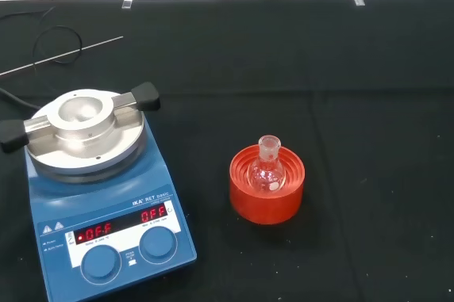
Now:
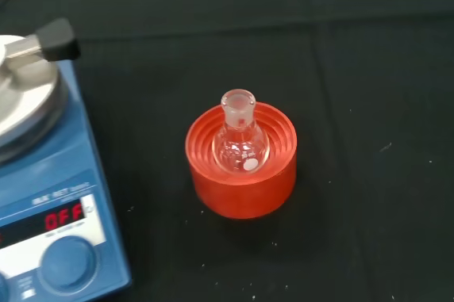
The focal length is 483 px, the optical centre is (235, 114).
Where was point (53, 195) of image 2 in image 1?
[145, 199]
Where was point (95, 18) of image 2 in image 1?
[147, 78]
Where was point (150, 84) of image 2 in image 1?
[193, 129]
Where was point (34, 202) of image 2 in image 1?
[133, 203]
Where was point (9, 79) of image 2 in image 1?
[114, 121]
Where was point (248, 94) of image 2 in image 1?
[276, 139]
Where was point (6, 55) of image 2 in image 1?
[114, 106]
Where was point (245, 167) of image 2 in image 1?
[270, 188]
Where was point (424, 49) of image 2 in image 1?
[387, 115]
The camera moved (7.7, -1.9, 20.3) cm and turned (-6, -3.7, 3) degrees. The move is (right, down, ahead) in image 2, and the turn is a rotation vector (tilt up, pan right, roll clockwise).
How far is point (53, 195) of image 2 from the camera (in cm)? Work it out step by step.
In image 1: (145, 199)
Lens distortion: small
Corrected for the turn = (145, 199) rotated by (6, 3.7, -3) degrees = (181, 151)
Disparity in x = 181 − 53 = 128 px
Pixels from centre = 181 − 235 = -54 px
Depth = (focal length × move right − pixels from centre × move ahead) / disparity = (483 × 7.7 − (-54) × 20.3) / 128 = (3719.1 − (-1096.2)) / 128 = 4815.3 / 128 = 37.6 cm
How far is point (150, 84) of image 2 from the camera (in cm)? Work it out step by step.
In image 1: (193, 129)
Lens distortion: small
Corrected for the turn = (193, 129) rotated by (6, 3.7, -3) degrees = (224, 80)
Disparity in x = 224 − 150 = 74 px
Pixels from centre = 224 − 235 = -11 px
Depth = (focal length × move right − pixels from centre × move ahead) / disparity = (483 × 7.7 − (-11) × 20.3) / 74 = (3719.1 − (-223.3)) / 74 = 3942.4 / 74 = 53.3 cm
